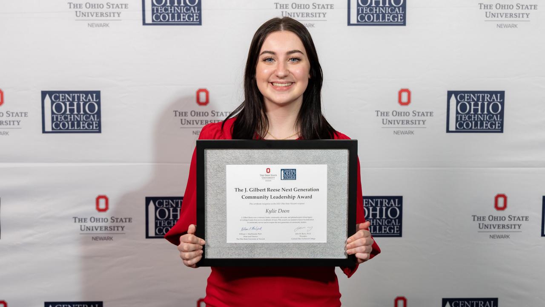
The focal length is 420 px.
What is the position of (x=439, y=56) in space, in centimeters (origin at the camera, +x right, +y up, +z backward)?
(89, 52, -221)

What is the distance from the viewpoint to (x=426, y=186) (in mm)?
2244

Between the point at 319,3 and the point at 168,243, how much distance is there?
1.51 meters

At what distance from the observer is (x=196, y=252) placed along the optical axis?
1.19 metres

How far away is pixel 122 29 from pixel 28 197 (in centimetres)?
101

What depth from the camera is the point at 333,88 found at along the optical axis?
221 cm

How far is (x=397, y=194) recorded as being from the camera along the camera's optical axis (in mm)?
2246

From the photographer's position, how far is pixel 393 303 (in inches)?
90.7

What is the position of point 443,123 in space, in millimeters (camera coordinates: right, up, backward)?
(915, 163, -2230)

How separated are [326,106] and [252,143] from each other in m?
1.09

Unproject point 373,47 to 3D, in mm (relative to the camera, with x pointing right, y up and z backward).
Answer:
(534, 563, -2205)

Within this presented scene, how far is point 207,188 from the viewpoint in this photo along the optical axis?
3.98ft

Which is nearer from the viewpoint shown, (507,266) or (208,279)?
(208,279)

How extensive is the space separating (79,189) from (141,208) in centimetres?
33

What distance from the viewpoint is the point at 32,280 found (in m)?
2.22

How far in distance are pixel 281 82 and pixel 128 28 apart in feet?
3.98

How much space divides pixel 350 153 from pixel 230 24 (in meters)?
1.26

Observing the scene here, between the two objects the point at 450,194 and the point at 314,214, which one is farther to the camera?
the point at 450,194

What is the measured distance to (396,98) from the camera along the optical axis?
2.22m

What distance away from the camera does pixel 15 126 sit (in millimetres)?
2170

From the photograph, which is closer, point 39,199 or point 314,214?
point 314,214
